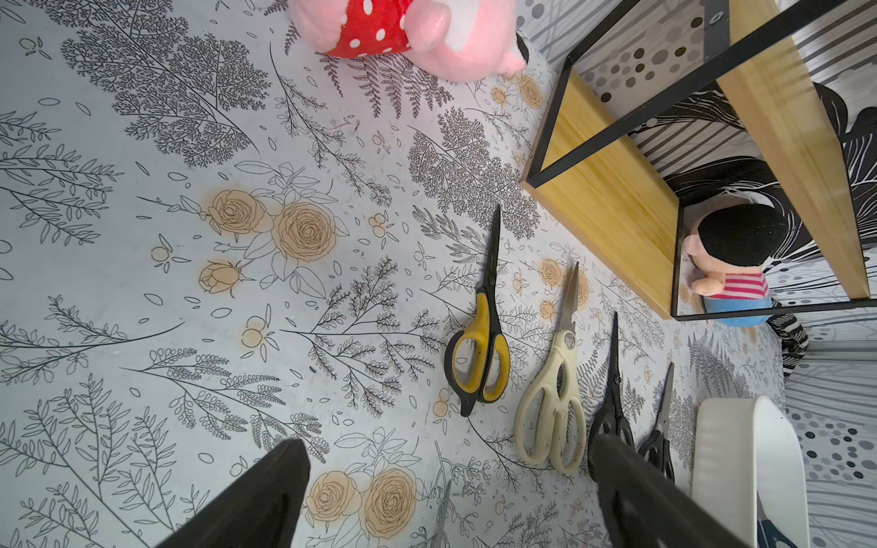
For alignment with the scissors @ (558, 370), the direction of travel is right.
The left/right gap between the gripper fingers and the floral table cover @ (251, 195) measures 12.1 centimetres left.
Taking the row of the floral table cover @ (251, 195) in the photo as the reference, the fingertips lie below it.
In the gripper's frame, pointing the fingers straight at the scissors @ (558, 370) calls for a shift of 10.9 centimetres right and 11.9 centimetres down.
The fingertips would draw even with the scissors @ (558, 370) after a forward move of 16.1 centimetres.
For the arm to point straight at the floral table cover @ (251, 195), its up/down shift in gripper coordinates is 4.3 centimetres up.
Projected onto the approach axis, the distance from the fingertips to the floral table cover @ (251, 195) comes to 13.3 centimetres.
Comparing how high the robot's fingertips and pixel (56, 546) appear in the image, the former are higher.
